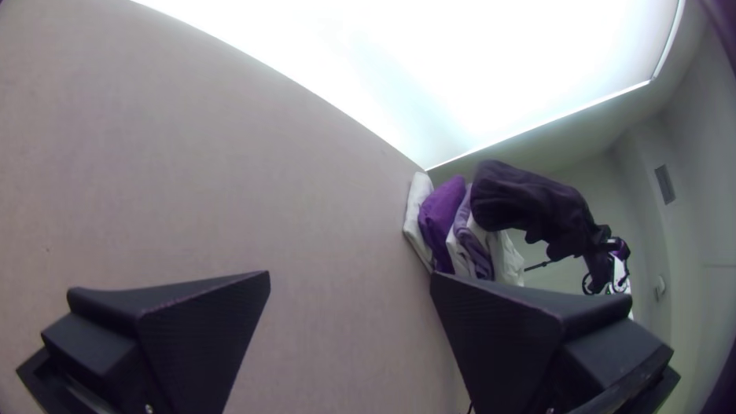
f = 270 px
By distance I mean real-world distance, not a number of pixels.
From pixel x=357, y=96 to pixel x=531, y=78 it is 54.9 centimeters.
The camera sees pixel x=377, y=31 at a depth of 44.3 centimeters.
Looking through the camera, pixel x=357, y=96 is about 60.6 centimeters away.
